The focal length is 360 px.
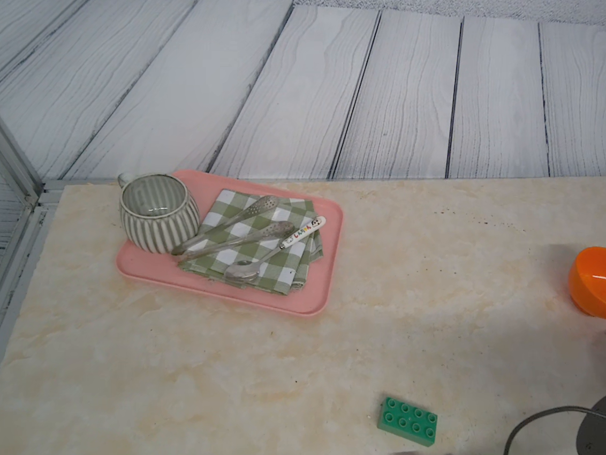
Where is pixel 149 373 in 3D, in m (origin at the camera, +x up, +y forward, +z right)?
(-0.164, 0.417, -0.181)

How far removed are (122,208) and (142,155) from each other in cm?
14.7

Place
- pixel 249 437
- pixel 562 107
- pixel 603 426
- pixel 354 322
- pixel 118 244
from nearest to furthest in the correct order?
pixel 603 426 < pixel 249 437 < pixel 354 322 < pixel 118 244 < pixel 562 107

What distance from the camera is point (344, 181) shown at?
0.652 meters

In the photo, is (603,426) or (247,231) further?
(247,231)

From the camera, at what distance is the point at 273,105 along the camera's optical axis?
0.566 meters

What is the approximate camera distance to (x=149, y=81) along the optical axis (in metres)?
0.528

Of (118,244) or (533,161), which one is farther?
(533,161)

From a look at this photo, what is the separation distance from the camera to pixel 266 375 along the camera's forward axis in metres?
0.423

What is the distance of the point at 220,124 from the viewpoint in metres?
0.578

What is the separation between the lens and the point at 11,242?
0.540 metres

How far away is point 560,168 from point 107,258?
0.824 metres

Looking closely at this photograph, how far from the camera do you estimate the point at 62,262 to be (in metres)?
0.508

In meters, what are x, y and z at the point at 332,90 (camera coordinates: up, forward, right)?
(0.188, 0.561, 0.047)

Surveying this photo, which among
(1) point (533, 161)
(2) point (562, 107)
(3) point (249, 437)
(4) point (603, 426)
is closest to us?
(4) point (603, 426)

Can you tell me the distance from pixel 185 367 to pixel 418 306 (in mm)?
320

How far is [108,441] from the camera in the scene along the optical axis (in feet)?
1.215

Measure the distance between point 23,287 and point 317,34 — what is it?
507 mm

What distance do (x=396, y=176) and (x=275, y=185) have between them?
0.226 m

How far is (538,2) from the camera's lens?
52.3 centimetres

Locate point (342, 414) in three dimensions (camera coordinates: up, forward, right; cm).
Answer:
(-20.7, 40.0, 4.7)

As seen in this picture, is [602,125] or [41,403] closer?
[41,403]

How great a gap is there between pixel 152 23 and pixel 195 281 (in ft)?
1.014
